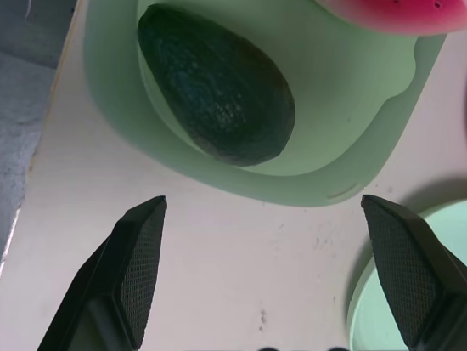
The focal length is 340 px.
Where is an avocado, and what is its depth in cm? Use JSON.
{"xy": [217, 85], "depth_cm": 15.5}
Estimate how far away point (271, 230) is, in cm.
24.8
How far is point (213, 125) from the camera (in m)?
0.162
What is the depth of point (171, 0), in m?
0.181
